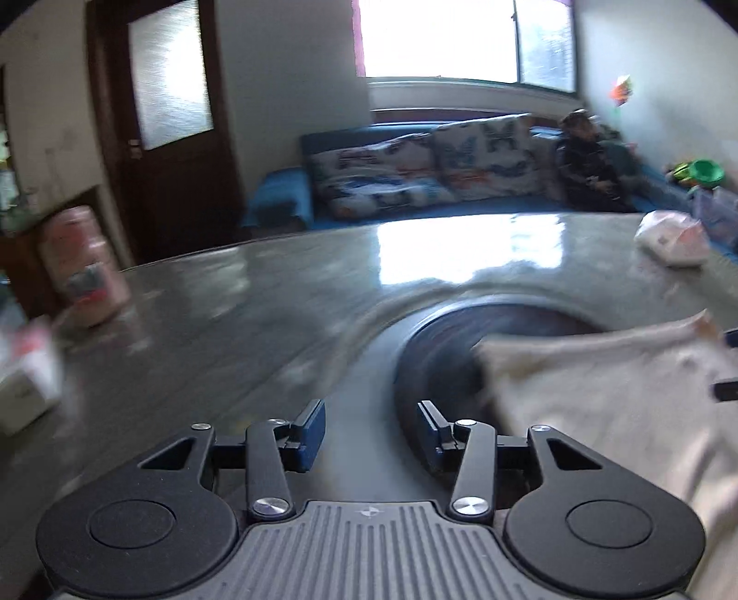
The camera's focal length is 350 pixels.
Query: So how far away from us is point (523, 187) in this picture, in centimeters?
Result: 167.8cm.
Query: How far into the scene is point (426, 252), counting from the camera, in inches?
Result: 16.2in.
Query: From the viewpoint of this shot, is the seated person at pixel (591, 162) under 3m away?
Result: Yes.
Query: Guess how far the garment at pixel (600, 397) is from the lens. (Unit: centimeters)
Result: 20.9cm.
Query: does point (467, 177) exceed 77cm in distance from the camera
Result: Yes.
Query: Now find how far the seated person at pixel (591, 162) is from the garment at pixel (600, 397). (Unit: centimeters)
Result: 193.1cm.
